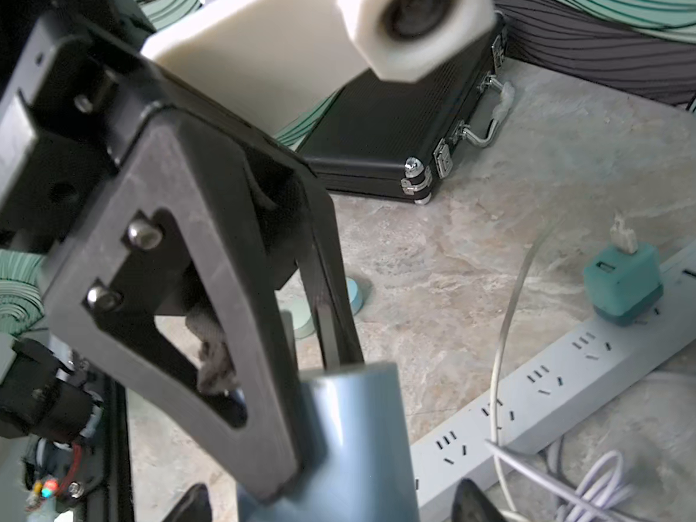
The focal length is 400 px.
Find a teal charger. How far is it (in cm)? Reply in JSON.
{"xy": [622, 277], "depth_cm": 27.4}
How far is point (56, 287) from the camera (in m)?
0.105
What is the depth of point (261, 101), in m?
0.119
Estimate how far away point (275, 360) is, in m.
0.085
